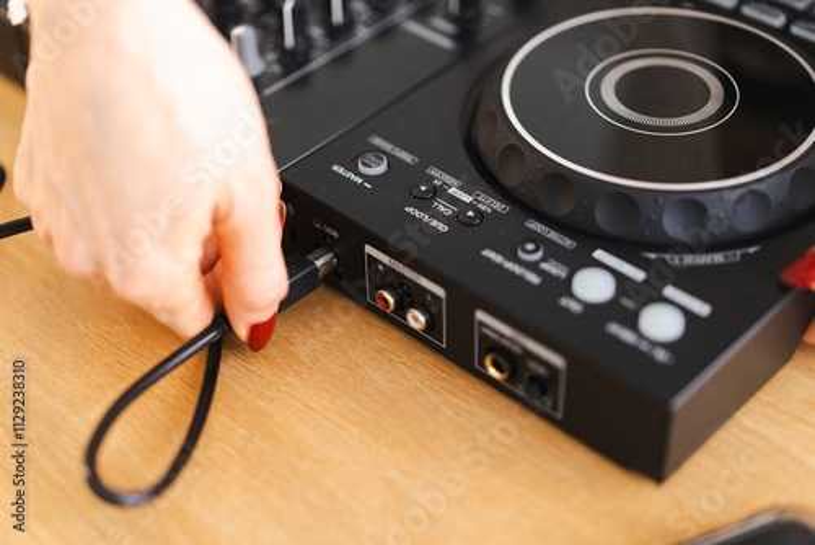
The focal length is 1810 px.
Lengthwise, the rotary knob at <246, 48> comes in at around 2 centimetres.
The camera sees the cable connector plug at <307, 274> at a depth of 63 centimetres.
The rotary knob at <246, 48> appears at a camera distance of 69 centimetres.
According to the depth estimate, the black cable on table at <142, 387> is 59 centimetres from the camera.
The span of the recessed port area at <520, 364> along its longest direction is 4 centimetres.
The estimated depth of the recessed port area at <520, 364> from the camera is 59 centimetres.
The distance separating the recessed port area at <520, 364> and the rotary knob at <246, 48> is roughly 18 centimetres.
